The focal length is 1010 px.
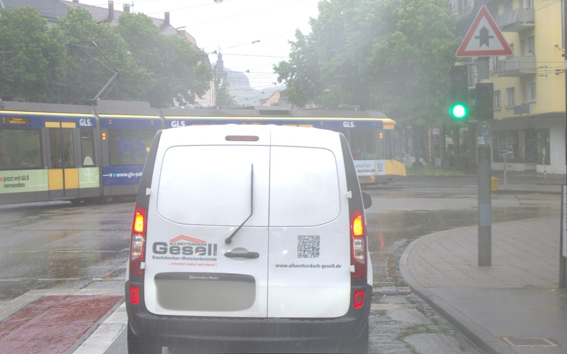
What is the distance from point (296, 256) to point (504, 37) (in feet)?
28.9

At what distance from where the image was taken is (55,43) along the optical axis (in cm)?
7969

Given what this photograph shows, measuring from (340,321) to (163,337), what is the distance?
1194 millimetres

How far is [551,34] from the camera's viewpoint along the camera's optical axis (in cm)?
1166

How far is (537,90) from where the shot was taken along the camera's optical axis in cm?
1173

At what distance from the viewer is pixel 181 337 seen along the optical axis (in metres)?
6.76

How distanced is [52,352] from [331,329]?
1885 millimetres

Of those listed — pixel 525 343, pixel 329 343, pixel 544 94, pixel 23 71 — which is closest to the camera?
pixel 329 343

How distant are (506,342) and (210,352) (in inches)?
108

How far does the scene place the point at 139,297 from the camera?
273 inches

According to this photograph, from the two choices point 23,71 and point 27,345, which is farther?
point 23,71

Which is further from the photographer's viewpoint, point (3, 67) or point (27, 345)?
point (3, 67)

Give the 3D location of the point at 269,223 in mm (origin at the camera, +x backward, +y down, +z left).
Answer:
(-6841, 339, 83)

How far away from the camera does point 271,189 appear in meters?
6.86

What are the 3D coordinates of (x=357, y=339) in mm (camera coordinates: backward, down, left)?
(-6843, 1117, -513)

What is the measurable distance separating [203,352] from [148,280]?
624mm

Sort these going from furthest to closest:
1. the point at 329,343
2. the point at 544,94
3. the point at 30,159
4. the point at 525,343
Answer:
the point at 30,159 → the point at 544,94 → the point at 525,343 → the point at 329,343

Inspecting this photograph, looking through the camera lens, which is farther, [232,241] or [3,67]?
[3,67]

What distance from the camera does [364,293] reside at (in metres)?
6.85

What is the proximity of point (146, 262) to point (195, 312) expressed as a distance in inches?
18.6

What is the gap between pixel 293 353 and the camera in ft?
22.3

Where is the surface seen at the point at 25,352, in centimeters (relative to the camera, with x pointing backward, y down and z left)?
(-696, 123, 176)

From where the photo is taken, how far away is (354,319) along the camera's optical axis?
6.86 m
